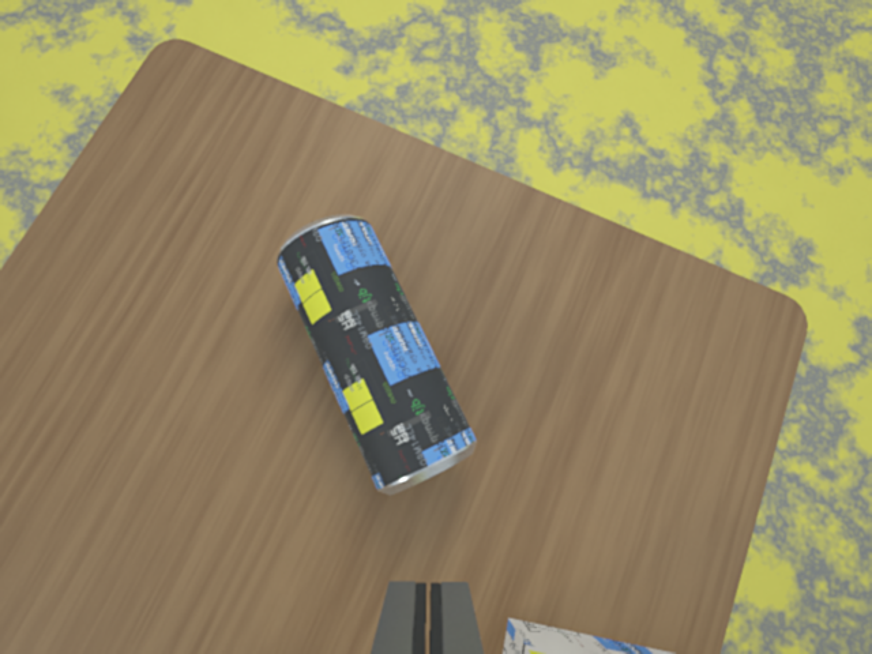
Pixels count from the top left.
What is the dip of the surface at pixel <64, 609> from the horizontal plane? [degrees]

0

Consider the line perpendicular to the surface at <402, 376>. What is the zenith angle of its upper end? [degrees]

13

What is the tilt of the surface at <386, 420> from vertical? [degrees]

70

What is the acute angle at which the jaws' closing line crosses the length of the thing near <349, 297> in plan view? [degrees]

63

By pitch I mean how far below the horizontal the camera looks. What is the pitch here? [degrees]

76

